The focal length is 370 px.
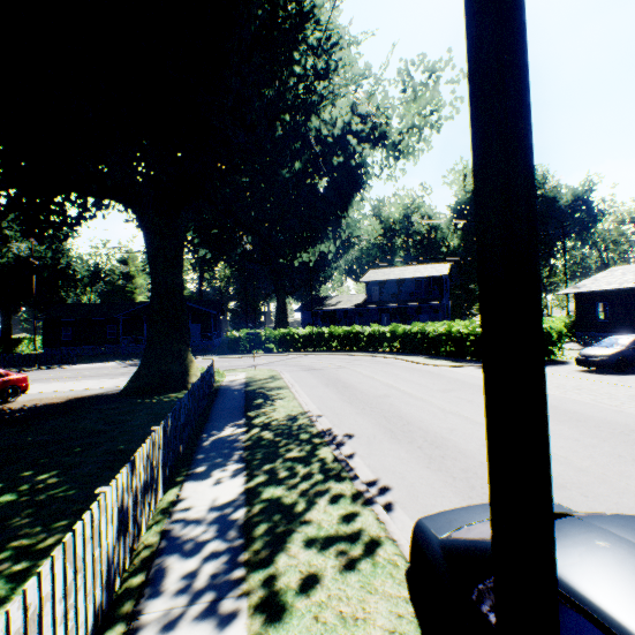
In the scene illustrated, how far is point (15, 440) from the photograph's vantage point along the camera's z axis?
10.9 meters

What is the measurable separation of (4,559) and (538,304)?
23.8 feet

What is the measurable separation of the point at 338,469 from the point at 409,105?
1754 centimetres

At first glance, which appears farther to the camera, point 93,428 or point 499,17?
point 93,428

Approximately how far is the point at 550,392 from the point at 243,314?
229ft

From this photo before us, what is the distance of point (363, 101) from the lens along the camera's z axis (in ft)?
44.3

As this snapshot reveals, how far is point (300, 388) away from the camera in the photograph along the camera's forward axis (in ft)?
55.4

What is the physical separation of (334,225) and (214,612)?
16714 millimetres

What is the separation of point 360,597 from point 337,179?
16.0 metres

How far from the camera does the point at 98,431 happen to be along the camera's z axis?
1143cm

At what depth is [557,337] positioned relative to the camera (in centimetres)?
2232

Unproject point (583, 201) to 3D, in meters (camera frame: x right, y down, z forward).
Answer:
(55.12, -24.10, 74.42)

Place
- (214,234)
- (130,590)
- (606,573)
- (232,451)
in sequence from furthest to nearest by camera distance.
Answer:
(214,234) > (232,451) > (130,590) > (606,573)

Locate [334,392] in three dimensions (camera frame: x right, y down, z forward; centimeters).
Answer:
(74, 317, 1566)

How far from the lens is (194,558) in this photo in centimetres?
485

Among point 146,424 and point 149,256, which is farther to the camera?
point 149,256

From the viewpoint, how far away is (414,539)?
340 centimetres

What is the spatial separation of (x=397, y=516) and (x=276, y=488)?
220 centimetres

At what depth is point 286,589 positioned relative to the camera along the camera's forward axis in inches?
165

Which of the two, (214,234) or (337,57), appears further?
(214,234)

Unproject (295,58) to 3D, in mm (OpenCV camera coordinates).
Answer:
(-772, -9249, 13014)

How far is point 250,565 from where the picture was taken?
4637 millimetres

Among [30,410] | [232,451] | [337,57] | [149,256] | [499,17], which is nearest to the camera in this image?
[499,17]
